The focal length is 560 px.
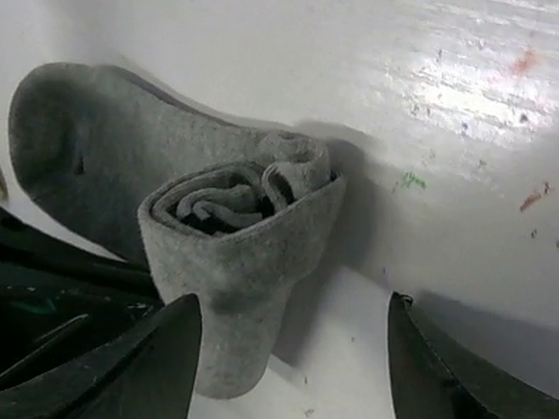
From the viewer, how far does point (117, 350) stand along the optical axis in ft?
0.341

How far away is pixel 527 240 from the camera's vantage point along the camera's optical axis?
0.117 meters

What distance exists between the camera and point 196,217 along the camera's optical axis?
151 mm

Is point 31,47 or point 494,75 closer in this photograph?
point 494,75

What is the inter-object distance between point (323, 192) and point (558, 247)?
56 millimetres

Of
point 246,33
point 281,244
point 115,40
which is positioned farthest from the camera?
point 115,40

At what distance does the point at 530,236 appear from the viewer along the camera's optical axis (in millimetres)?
116

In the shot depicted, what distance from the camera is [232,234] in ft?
0.455

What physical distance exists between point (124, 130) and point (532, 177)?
0.156 meters

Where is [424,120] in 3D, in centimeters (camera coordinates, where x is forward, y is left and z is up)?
(12.8, -3.3, 2.0)

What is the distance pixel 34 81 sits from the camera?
0.764ft

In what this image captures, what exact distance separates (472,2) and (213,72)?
92 millimetres

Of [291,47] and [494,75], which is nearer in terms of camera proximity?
[494,75]

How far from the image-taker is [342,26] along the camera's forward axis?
137 millimetres

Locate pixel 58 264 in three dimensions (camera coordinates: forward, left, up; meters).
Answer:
(0.201, 0.078, -0.020)

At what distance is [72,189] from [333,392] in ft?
0.475

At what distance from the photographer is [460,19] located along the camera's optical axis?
114 mm

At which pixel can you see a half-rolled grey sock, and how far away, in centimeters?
(232, 246), 13.8 centimeters
